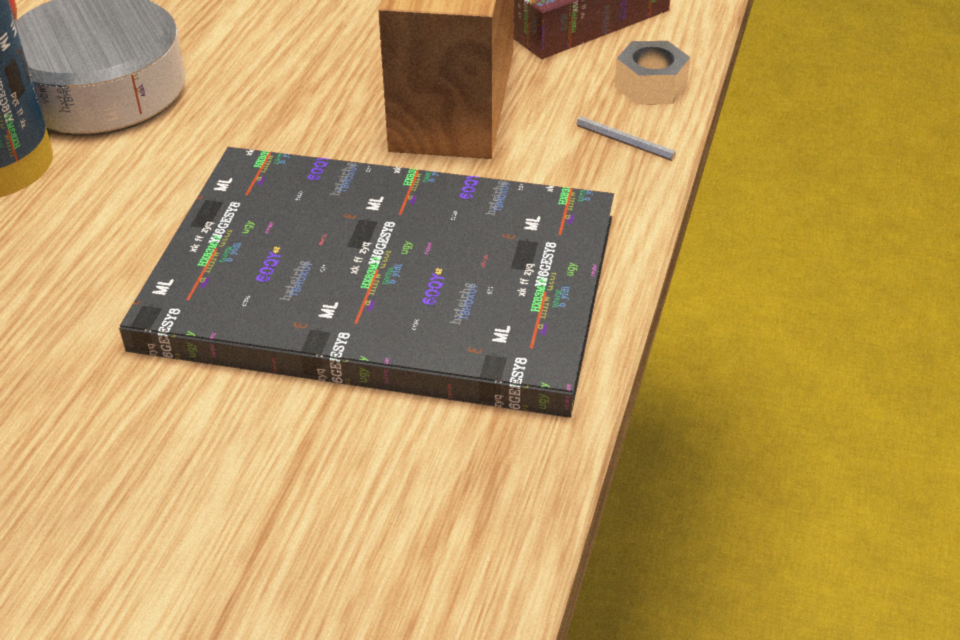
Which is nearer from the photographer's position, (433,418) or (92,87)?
(433,418)

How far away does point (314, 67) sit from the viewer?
0.643 metres

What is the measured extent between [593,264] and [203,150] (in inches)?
8.07

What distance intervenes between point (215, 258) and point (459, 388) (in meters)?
0.122

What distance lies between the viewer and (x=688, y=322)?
168.6 centimetres

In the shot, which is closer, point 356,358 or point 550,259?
point 356,358

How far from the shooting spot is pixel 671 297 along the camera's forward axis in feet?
5.652

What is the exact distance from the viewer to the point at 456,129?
57.4 centimetres

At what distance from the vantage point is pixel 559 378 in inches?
18.13

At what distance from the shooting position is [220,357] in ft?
1.581

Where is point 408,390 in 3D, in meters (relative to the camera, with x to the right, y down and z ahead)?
(-0.027, 0.027, 0.473)

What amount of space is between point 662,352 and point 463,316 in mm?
1186

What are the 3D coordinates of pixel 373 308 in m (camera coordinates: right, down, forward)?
(-0.042, -0.005, 0.489)

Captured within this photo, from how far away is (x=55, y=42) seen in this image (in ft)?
1.954

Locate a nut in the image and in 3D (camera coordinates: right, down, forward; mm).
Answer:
[652,72], at (84, -121, 607)

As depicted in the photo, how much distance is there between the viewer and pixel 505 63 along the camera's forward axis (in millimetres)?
612

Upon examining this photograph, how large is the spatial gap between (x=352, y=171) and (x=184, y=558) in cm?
20.5
